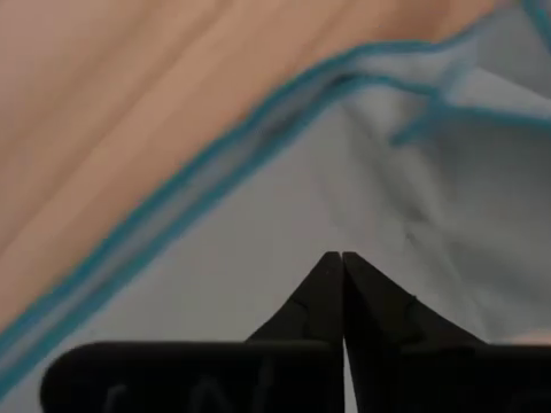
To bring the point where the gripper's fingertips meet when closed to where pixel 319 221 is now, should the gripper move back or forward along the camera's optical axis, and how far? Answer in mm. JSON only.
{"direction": "forward", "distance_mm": 75}

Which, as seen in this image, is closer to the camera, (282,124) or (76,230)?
(76,230)

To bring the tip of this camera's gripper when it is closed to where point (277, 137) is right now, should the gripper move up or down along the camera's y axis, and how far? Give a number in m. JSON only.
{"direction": "up", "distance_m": 0.053}

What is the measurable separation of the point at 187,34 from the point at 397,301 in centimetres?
14.4

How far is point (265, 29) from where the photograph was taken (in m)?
0.175

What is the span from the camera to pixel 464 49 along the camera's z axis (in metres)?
0.208

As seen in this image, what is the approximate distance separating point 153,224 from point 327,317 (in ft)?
0.363

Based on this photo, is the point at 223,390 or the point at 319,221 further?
the point at 319,221

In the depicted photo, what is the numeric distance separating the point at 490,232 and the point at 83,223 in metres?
0.210

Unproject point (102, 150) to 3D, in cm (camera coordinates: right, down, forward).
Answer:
(-6.8, -2.2, 15.4)

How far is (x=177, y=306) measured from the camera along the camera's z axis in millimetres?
161

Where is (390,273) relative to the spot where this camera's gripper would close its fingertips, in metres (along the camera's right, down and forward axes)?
(0.042, 0.017, 0.090)

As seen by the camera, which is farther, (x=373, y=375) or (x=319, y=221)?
(x=319, y=221)

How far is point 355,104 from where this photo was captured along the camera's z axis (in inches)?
7.37

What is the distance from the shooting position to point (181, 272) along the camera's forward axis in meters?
0.162

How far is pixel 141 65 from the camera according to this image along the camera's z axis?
0.159 meters

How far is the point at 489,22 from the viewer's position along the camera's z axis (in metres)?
0.212

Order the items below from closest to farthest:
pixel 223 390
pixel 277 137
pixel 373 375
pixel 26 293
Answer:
pixel 223 390, pixel 373 375, pixel 26 293, pixel 277 137

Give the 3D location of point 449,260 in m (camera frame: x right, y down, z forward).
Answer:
(0.102, 0.032, 0.208)

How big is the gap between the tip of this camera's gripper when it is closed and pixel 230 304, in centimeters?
7.7

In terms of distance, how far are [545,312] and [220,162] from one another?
223 millimetres

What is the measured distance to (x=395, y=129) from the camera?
0.635 feet

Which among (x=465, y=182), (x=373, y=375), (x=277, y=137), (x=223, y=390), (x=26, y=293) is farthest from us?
(x=465, y=182)

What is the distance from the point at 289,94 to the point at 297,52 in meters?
0.022

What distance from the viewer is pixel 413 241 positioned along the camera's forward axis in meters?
0.204

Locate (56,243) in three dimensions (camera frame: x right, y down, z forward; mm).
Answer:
(-83, 14, 149)

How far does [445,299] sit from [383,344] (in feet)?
0.554
